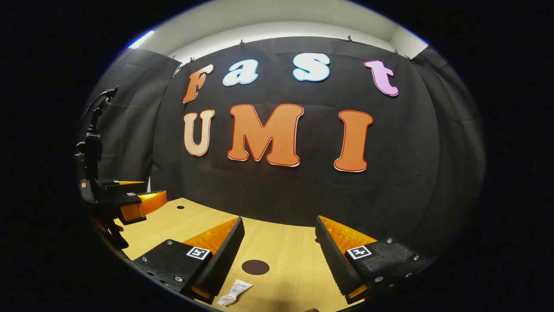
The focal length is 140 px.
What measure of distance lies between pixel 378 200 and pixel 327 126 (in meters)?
0.486

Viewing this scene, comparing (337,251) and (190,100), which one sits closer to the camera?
(337,251)

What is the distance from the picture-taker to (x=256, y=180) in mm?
707

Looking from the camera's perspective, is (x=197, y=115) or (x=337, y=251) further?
(x=197, y=115)

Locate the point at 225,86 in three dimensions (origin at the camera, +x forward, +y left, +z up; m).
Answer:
(0.719, 0.330, 0.516)

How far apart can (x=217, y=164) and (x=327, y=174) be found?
2.022 ft

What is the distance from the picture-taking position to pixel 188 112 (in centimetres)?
83.9

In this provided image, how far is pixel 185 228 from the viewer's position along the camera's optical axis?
520mm

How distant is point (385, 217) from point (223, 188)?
37.24 inches

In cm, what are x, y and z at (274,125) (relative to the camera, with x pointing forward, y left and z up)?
(63.8, 1.5, 18.2)

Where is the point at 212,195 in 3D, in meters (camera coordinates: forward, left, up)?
(0.822, 0.434, -0.268)

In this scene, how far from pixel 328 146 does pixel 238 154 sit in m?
0.455

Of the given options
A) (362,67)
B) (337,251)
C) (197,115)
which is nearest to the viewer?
(337,251)

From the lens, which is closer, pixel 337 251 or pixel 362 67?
pixel 337 251

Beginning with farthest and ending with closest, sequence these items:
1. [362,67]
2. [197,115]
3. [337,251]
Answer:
[197,115]
[362,67]
[337,251]

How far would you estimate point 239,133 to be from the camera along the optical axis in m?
0.697

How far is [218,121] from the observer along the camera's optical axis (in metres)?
0.751

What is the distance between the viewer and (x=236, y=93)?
0.697m

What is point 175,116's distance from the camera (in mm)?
882

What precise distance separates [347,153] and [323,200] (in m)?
0.277

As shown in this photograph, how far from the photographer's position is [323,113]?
569 millimetres

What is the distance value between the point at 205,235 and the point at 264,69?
842 millimetres

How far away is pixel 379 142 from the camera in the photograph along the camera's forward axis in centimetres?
50.6
